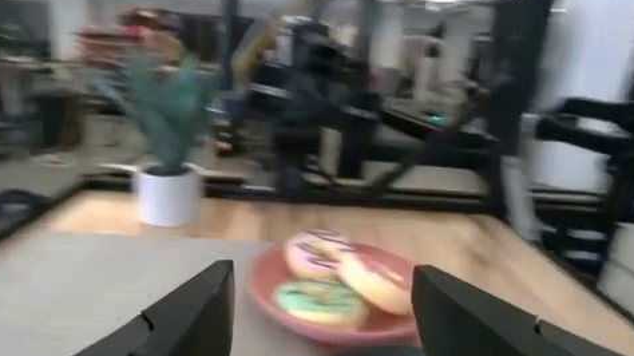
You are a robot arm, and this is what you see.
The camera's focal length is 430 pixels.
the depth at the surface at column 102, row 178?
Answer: 26.4 inches
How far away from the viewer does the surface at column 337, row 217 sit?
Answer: 25.5 inches
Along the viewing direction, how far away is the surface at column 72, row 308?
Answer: 13.4 inches
